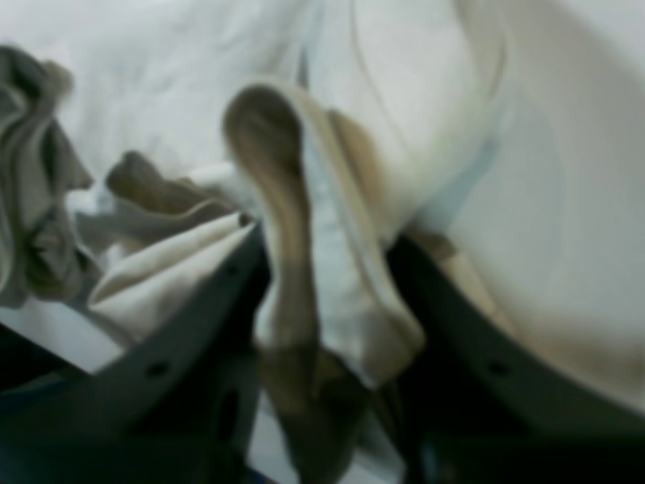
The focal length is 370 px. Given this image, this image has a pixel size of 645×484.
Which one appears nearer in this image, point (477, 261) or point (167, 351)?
point (167, 351)

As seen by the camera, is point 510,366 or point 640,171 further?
point 640,171

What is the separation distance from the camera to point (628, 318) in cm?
9.1

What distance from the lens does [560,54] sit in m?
0.090

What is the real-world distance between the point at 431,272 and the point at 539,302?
39 millimetres

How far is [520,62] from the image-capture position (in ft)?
0.308

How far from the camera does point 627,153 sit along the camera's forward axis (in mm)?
86

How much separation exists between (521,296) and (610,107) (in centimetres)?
5.2

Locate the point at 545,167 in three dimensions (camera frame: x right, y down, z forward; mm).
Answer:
(59, -20, 95)

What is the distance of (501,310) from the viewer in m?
0.106

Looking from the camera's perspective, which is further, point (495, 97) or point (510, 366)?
point (495, 97)

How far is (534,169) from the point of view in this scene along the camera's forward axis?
0.096 meters

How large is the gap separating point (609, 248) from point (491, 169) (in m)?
0.035

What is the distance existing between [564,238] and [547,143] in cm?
2.5

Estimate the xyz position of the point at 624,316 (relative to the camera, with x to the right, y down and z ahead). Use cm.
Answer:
(7.7, 1.9, 9.1)

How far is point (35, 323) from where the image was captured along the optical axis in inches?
11.15

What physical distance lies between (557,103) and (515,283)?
1.90 inches

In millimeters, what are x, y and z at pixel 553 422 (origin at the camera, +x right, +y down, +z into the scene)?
(30, 23, 46)

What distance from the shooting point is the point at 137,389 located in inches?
2.12

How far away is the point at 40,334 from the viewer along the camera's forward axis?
28.2 cm

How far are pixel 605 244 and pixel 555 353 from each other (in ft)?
0.107
